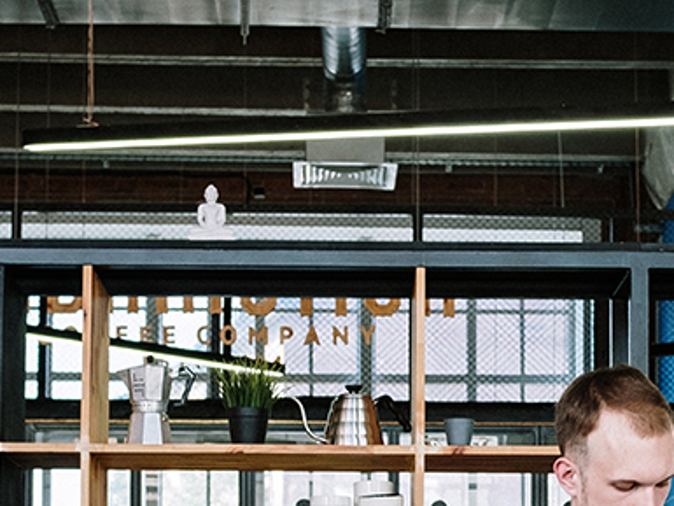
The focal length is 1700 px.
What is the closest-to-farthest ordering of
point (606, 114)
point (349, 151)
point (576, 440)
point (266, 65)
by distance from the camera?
1. point (576, 440)
2. point (606, 114)
3. point (349, 151)
4. point (266, 65)

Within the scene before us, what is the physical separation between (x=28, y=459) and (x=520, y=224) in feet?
22.6

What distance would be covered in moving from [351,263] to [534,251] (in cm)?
55

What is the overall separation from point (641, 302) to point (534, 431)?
5255mm

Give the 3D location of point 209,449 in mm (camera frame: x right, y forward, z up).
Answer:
(-385, 5181, -593)

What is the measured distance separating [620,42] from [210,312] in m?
2.92

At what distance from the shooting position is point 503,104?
1057 centimetres

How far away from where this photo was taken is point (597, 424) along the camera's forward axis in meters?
2.52

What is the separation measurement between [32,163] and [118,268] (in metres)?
7.21

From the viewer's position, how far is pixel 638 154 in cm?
1126

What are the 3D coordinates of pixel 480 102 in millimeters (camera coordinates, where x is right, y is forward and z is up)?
(904, 10691, 948)

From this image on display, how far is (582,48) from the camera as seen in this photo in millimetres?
9777

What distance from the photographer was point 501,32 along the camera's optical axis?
32.1 ft

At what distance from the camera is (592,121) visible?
6356 mm

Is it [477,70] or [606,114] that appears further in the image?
[477,70]

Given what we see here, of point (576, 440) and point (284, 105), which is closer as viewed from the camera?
point (576, 440)

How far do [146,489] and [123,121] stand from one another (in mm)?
2331

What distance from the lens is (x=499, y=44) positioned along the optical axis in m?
9.77

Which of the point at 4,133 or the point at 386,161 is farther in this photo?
the point at 4,133

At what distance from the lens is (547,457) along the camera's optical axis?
198 inches

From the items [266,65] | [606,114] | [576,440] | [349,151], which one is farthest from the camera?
[266,65]

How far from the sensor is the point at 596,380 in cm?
259

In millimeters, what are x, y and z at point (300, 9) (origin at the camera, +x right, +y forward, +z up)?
(-153, 7162, 1020)
